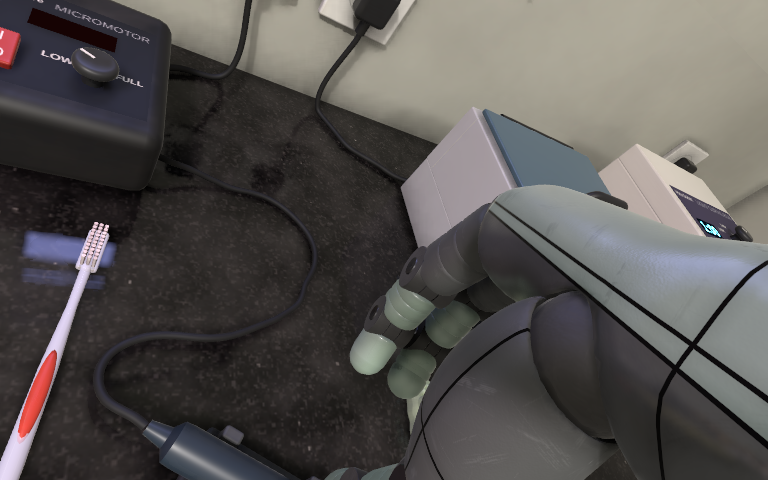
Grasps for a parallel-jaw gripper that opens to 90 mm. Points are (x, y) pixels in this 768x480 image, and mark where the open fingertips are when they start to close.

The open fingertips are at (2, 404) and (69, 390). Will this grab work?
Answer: Yes

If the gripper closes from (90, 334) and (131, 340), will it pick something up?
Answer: No

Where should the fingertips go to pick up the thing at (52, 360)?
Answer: [[12, 396], [60, 400]]

